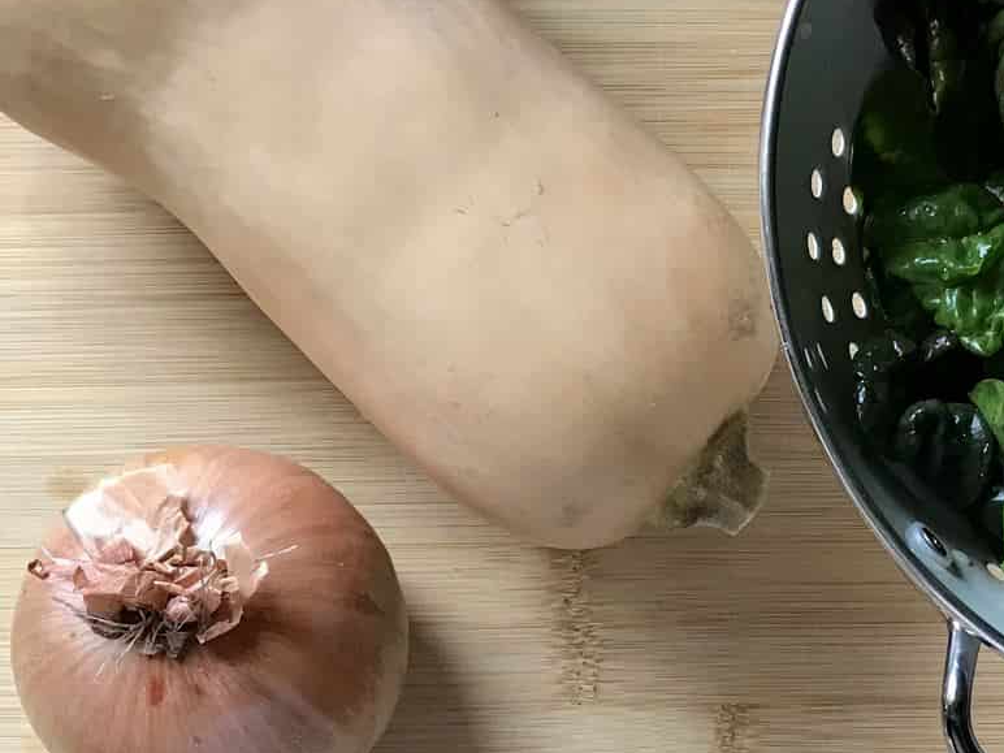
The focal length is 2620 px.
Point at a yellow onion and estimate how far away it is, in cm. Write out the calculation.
Location: (211, 637)
Endpoints: (11, 669), (405, 606)
Size in the image = sqrt((405 - 11)**2 + (669 - 606)**2) = 399 px
Actual size ~ 9.1 cm
Depth = focal length * actual size / size in the image = 2620 * 9.1 / 399 = 59.8 cm
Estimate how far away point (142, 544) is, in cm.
58.8
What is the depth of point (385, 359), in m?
0.59
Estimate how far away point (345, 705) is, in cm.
60.6
